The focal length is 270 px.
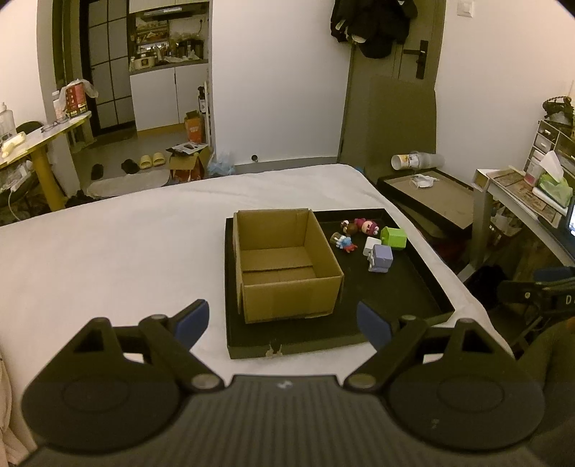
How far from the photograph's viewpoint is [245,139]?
5.134 feet

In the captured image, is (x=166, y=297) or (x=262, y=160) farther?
(x=262, y=160)

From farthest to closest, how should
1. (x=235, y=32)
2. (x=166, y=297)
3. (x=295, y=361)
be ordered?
(x=235, y=32) → (x=166, y=297) → (x=295, y=361)

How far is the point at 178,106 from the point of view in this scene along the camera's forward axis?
2175mm

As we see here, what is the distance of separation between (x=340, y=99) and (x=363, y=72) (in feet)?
0.94

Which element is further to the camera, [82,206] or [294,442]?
[82,206]

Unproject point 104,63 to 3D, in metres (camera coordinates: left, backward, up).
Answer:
(1.842, -1.904, 1.807)

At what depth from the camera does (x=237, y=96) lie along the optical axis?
1372mm

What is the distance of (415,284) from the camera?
0.47 m

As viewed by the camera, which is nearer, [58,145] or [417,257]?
[417,257]

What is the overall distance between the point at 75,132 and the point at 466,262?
334.3 cm

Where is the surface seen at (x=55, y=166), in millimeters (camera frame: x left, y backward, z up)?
(1373, -1165, 421)

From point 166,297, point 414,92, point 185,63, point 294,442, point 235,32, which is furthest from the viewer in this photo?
point 185,63

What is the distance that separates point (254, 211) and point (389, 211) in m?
0.36

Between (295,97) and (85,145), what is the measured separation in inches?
89.05

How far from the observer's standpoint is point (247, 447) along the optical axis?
0.04m

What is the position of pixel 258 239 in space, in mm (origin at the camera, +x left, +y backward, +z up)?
(41, -519, -8)

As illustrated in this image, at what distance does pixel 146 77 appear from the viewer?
188.5cm

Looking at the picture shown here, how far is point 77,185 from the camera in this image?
1439 mm

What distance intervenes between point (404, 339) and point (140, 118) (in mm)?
2714

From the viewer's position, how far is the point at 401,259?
519 millimetres

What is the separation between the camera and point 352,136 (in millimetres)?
1579

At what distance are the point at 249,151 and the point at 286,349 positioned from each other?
1.46 meters
